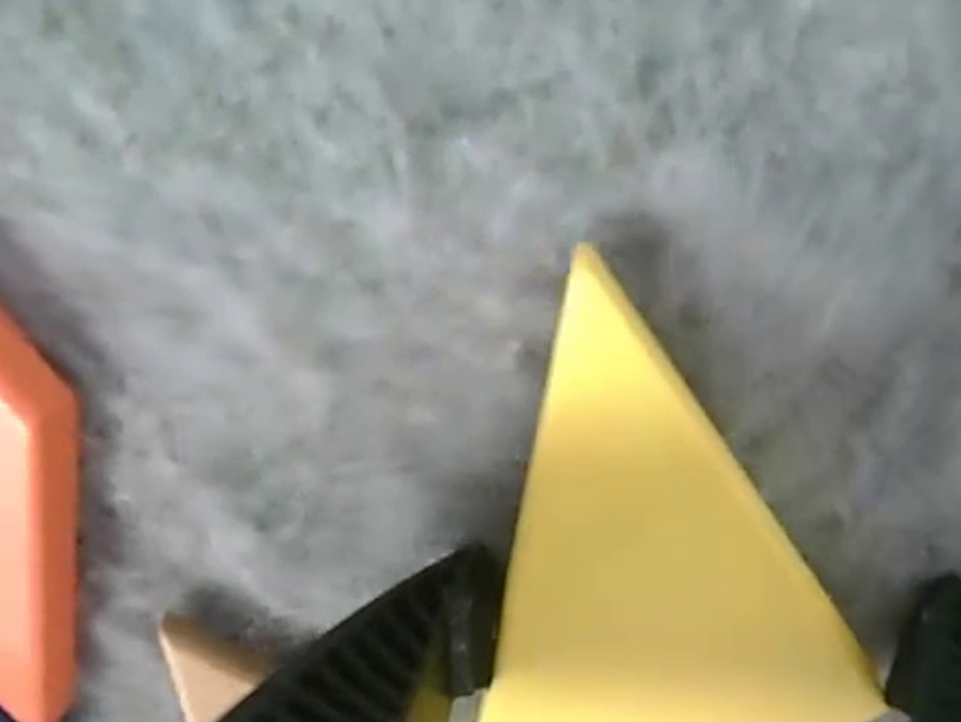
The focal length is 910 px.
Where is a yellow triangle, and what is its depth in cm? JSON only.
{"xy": [674, 654], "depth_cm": 11.2}
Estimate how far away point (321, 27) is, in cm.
8.7
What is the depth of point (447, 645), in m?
0.109
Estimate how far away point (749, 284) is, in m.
0.096
